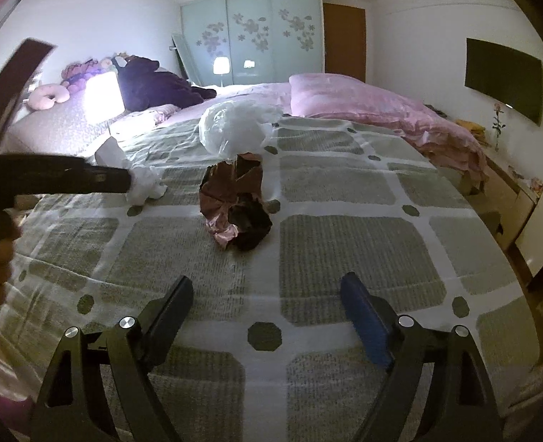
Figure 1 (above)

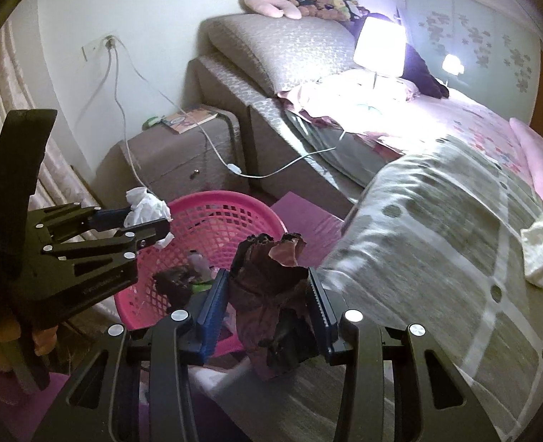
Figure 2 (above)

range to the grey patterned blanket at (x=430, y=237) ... 142 millimeters.
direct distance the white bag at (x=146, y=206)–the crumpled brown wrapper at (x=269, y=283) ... 127 millimeters.
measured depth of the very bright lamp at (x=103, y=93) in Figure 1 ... 532 millimeters.
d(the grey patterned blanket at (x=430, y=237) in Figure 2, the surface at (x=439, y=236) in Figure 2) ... 11 millimeters.
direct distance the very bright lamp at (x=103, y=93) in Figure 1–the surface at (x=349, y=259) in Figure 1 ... 924 millimeters.
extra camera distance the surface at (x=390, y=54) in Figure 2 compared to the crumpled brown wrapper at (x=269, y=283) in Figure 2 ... 329 millimeters.
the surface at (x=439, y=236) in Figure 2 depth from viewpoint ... 141 millimeters.
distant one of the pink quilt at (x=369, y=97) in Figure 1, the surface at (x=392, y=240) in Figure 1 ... The pink quilt at (x=369, y=97) in Figure 1.
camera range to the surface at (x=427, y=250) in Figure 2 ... 135 millimeters.
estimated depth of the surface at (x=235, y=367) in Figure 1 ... 86 millimeters.
